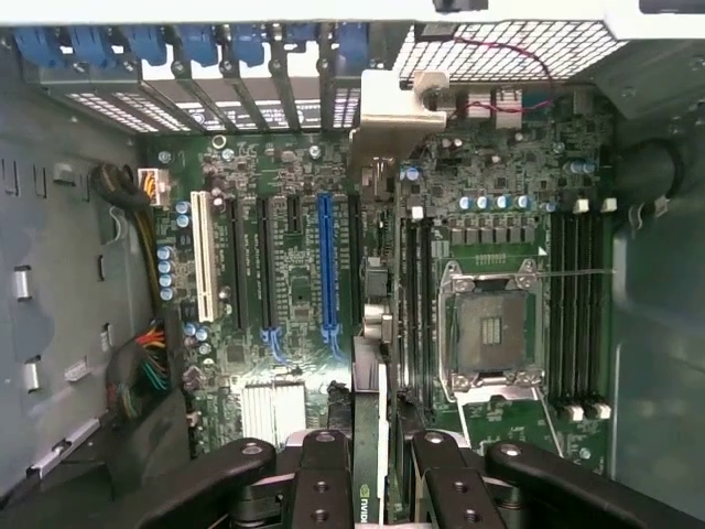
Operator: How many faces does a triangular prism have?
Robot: Five faces
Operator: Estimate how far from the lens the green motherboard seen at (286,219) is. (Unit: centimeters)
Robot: 29.6 centimeters.
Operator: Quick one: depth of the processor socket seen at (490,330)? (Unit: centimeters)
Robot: 31.2 centimeters.
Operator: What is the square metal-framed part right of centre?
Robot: A processor socket
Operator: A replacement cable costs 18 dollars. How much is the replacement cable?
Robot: The replacement cable costs 18 dollars.
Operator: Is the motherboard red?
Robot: No, it's green
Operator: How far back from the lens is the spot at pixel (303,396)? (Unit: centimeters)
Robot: 30.6 centimeters.
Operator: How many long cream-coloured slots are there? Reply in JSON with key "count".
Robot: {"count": 1}
